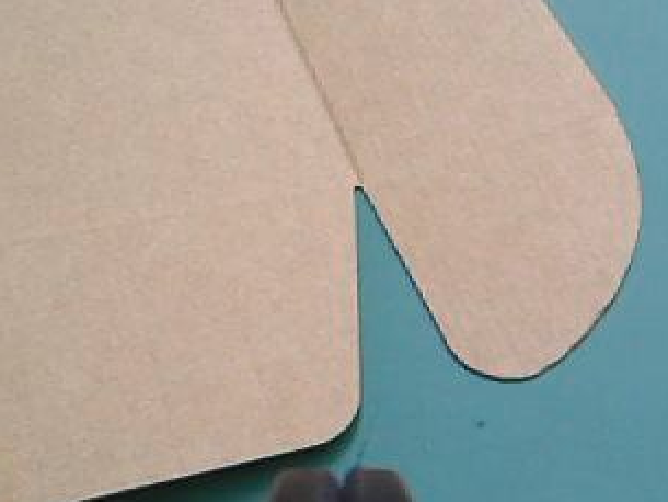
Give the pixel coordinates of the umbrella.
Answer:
not in the image
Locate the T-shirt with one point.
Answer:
no T-shirt in this image
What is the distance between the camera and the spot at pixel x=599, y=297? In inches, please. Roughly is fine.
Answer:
~14 inches
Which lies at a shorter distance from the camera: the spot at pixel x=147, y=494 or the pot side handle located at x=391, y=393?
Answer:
pot side handle not found
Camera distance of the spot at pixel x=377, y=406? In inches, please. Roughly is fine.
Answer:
~13 inches
